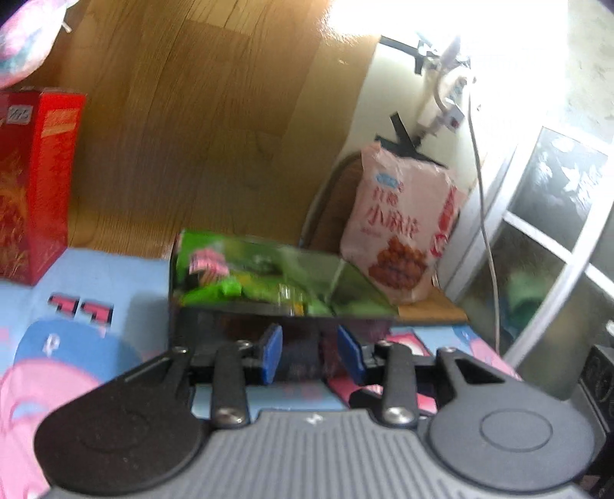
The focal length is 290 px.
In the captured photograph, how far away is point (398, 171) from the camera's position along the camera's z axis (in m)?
0.415

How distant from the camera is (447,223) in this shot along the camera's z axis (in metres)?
0.457

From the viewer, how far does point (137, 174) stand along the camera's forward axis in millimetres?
301

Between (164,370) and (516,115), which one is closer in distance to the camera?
(164,370)

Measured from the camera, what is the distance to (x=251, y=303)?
0.649 ft

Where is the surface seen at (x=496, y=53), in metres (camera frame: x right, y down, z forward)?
(0.411, -0.475, 0.413)

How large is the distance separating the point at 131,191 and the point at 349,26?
375mm

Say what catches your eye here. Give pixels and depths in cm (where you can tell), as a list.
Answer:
- green snack packets (261, 276)
- blue cartoon mat (127, 291): 26.1 cm

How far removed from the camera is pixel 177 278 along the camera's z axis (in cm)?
19.2

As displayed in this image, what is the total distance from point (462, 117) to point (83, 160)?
575 mm

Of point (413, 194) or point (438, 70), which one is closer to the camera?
point (438, 70)

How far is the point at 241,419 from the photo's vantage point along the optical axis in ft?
0.197

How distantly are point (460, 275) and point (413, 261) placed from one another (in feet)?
1.000

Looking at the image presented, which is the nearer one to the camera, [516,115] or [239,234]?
[239,234]

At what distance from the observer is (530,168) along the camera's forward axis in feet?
1.696

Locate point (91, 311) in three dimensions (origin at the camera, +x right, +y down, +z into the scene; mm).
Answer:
(-216, 46, 211)

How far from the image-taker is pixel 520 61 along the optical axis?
1.444ft

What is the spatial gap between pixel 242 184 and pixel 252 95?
124 millimetres
